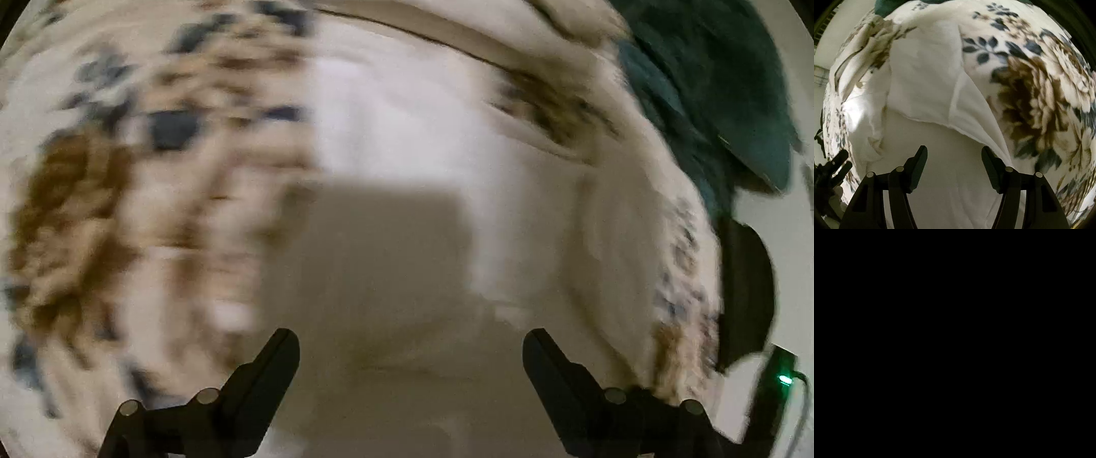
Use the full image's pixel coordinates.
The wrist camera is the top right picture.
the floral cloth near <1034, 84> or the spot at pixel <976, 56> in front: the floral cloth near <1034, 84>
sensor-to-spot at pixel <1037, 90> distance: 31.0cm
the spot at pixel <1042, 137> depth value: 29.9cm
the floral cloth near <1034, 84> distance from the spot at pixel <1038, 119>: 13.2cm
